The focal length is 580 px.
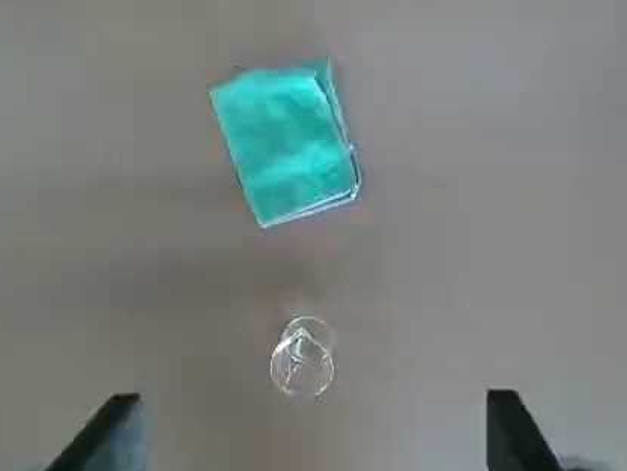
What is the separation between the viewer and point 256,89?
0.552 metres

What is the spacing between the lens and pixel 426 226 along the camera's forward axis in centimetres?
58.9

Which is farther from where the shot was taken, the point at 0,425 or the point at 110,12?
the point at 0,425

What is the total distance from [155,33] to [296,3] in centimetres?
14.2

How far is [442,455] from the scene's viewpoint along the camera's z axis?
642mm

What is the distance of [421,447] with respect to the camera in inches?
25.28

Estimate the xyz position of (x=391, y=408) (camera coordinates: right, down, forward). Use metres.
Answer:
(0.085, 0.184, 0.635)

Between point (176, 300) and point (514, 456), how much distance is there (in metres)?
0.521

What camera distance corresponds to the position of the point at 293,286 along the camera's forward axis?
2.013 ft

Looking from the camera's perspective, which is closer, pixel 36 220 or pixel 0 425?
pixel 36 220

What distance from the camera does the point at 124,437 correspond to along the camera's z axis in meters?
0.168

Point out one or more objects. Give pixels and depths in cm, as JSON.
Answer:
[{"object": "green cloth", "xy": [286, 143], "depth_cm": 56.8}]

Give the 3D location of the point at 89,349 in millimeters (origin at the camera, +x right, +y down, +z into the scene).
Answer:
(-237, 121, 646)

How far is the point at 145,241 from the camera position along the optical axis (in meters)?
0.616

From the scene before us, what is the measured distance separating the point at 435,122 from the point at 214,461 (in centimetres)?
43.5

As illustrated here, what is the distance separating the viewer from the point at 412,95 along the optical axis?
0.562 m

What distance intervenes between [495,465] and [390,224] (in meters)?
0.435
